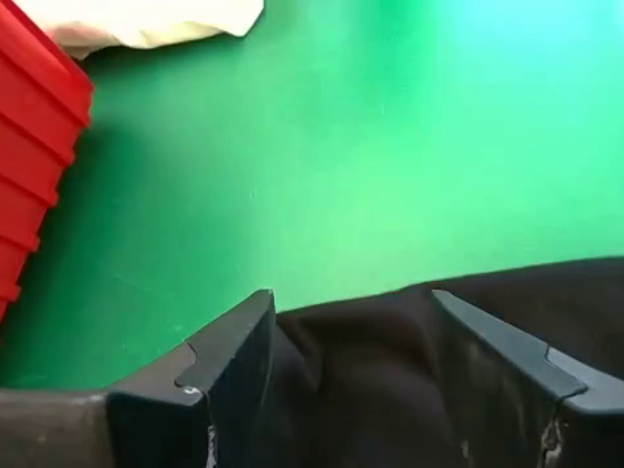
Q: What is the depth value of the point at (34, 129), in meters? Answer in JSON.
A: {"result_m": 0.258}
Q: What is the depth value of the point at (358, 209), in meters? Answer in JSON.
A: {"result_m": 0.238}
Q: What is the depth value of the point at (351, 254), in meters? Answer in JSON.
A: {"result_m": 0.229}
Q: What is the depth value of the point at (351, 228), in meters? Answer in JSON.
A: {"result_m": 0.235}
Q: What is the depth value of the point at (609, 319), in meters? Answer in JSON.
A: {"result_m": 0.152}
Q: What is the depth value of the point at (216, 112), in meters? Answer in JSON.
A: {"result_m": 0.304}
